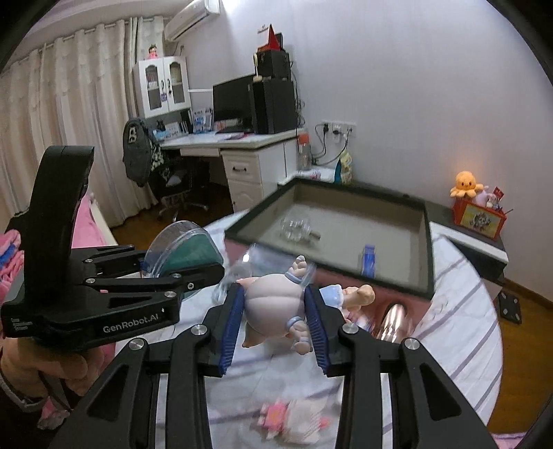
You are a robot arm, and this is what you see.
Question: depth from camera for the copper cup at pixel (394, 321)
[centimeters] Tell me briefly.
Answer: 17.5 centimetres.

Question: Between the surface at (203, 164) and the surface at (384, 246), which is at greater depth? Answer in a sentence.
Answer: The surface at (203, 164) lies farther out.

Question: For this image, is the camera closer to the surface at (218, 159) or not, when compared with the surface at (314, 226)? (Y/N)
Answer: N

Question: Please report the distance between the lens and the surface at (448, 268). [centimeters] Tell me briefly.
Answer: About 25.4 centimetres from the camera.

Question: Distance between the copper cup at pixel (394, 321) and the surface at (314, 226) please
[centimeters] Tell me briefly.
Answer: Approximately 23.5 centimetres.

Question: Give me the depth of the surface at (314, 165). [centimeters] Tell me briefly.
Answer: 149.0 centimetres.

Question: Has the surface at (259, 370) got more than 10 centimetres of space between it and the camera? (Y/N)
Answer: Y

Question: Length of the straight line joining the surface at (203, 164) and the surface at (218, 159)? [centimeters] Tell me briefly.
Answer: Close to 35.9 centimetres.

